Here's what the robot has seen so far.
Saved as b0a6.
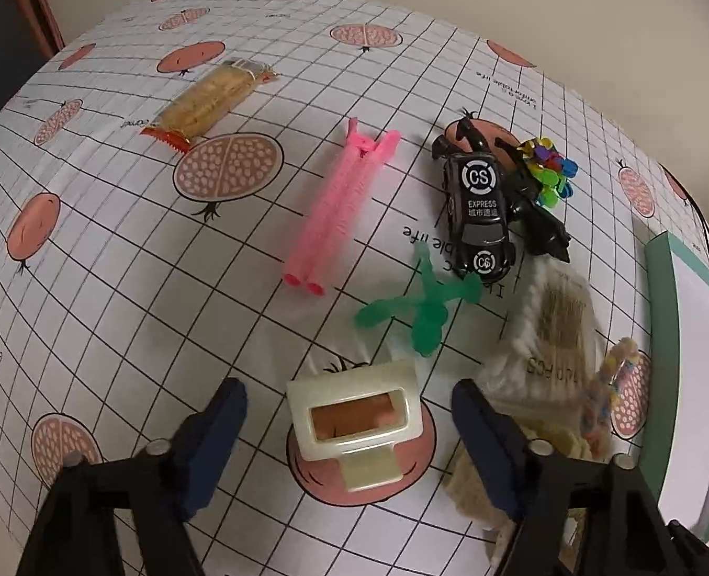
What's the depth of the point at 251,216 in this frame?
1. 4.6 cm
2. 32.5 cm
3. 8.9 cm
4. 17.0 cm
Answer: 4
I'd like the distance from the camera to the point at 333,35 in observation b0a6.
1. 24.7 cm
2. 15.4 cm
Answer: 1
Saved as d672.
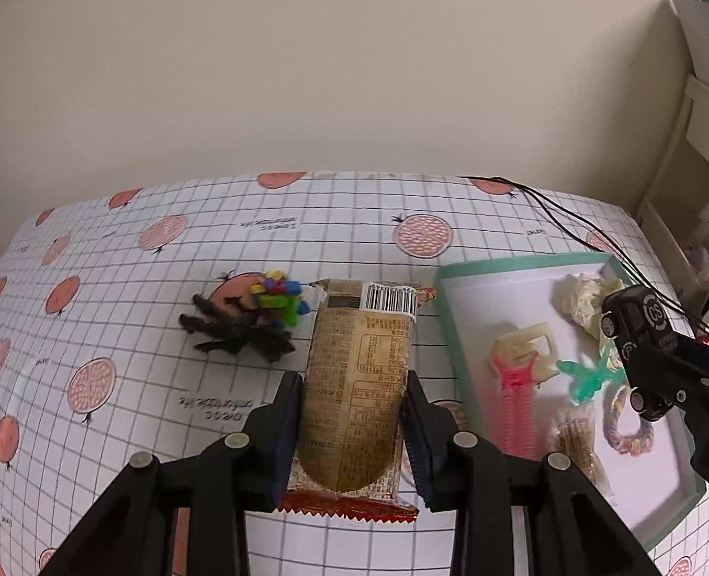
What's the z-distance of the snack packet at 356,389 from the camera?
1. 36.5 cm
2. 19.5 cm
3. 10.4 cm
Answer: 3
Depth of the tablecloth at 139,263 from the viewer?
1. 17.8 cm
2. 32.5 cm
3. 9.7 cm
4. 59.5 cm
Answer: 2
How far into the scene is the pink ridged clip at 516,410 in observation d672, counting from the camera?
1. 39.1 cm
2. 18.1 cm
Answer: 2
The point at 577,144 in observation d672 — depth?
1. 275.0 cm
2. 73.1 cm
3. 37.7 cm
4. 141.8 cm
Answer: 3
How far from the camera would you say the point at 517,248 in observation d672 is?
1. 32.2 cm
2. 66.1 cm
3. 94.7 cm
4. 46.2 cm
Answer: 1
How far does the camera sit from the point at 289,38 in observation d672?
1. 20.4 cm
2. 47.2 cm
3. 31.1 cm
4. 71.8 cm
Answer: 3
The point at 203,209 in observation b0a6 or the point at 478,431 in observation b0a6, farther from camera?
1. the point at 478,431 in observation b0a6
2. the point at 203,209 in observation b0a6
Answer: 2
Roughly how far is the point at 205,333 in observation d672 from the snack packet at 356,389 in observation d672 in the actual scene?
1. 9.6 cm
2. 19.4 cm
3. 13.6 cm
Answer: 2
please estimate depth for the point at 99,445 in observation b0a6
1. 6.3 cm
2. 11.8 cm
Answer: 2
